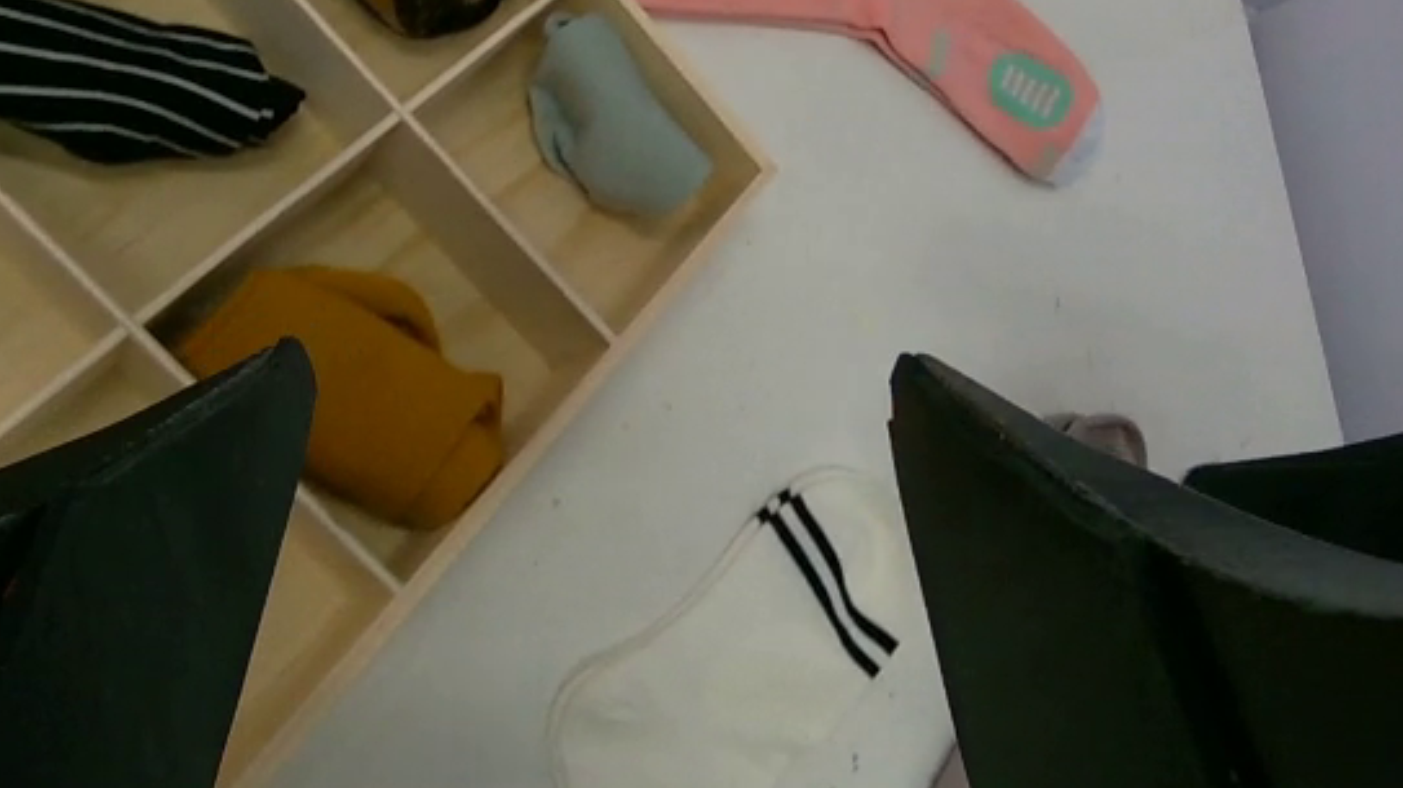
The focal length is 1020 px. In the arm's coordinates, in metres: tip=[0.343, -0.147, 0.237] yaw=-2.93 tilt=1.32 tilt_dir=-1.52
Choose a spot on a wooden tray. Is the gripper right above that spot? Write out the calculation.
Wooden tray: at (6, 285)
Where the gripper would land: (256, 522)
Error right in the image ≈ -0.084 m
Error up in the image ≈ 0.062 m
Image right, in the arm's axes = (cos(yaw), sin(yaw)) = (cos(-2.93), sin(-2.93)) = (-0.978, -0.210)
Image up, in the arm's axes = (-sin(yaw), cos(yaw)) = (0.210, -0.978)
Move = error right * image right + error up * image up = -0.084 * (-0.978, -0.210) + 0.062 * (0.210, -0.978) = (0.095, -0.043) m
New position = tip + move = (0.343, -0.147) + (0.095, -0.043) = (0.438, -0.190) m
Distance to move = sqrt(0.095^2 + (-0.043)^2) = 0.104 m
Lined up (within 0.02 m)? 0.104 >= 0.02, so no
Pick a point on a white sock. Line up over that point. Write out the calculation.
White sock: at (678, 724)
Where the gripper would land: (256, 522)
Error right in the image ≈ 0.164 m
Error up in the image ≈ -0.062 m
Image right, in the arm's axes = (cos(yaw), sin(yaw)) = (cos(-2.93), sin(-2.93)) = (-0.978, -0.210)
Image up, in the arm's axes = (-sin(yaw), cos(yaw)) = (0.210, -0.978)
Move = error right * image right + error up * image up = 0.164 * (-0.978, -0.210) + (-0.062) * (0.210, -0.978) = (-0.173, 0.026) m
New position = tip + move = (0.343, -0.147) + (-0.173, 0.026) = (0.170, -0.121) m
Distance to move = sqrt((-0.173)^2 + 0.026^2) = 0.175 m
Lined up to begin with (within 0.02 m)? 0.175 >= 0.02, so no
